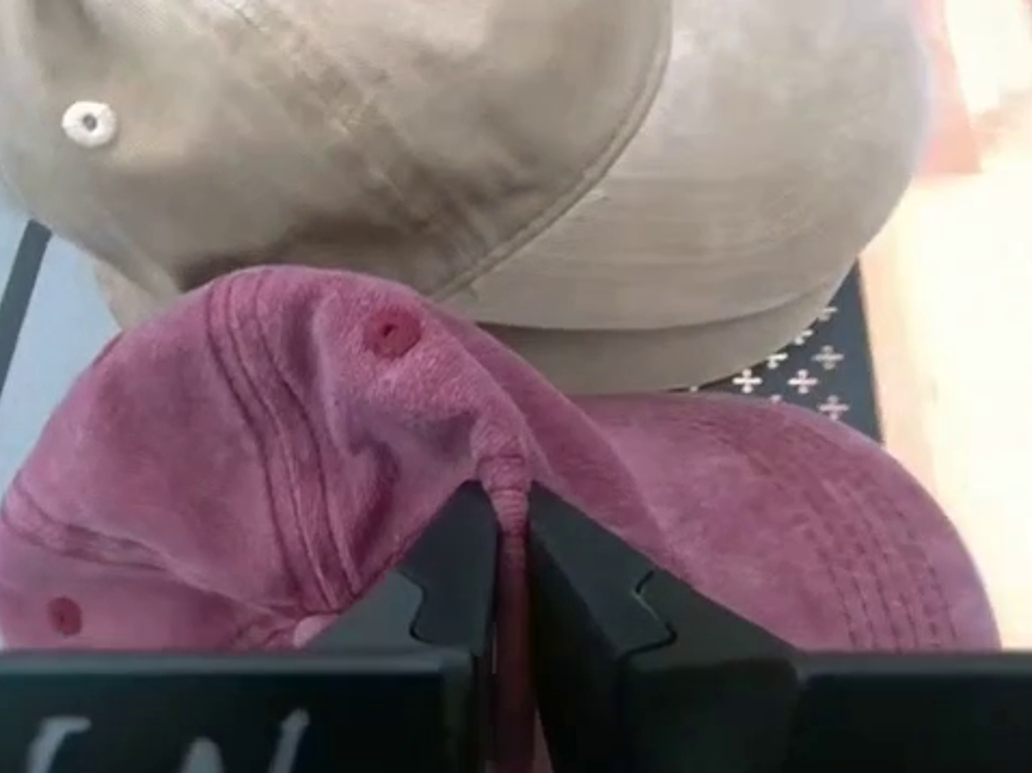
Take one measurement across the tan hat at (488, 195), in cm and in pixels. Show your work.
True size ≈ 21.2 cm
Edges: (11, 195), (899, 195)
Size in the image = 899 − 11 = 888 px
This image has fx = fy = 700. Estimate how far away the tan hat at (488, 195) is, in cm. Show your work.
Depth = focal length × true size ÷ size in the image = 700 × 21.2 ÷ 888 = 16.7 cm
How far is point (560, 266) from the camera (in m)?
0.175
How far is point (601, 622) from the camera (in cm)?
6.5
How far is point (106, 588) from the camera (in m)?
0.154
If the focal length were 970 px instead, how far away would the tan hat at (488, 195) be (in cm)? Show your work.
Depth = focal length × true size ÷ size in the image = 970 × 21.2 ÷ 888 = 23.2 cm
